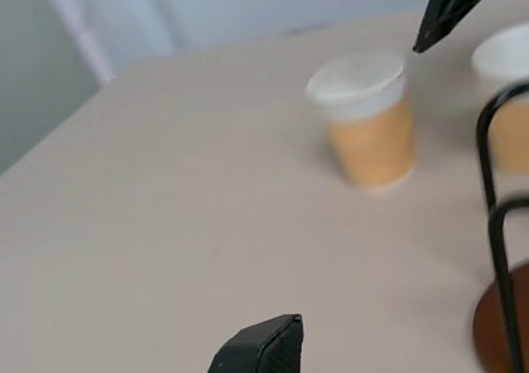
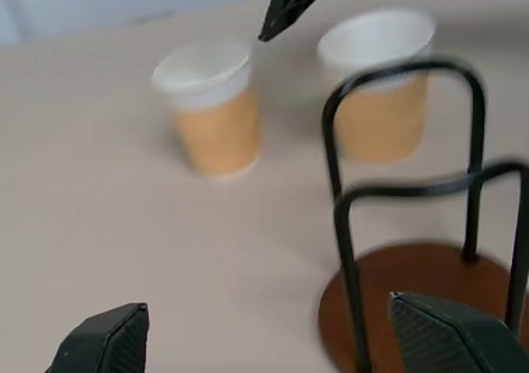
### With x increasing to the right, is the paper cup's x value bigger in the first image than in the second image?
Yes

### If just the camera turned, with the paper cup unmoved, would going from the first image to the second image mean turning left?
No

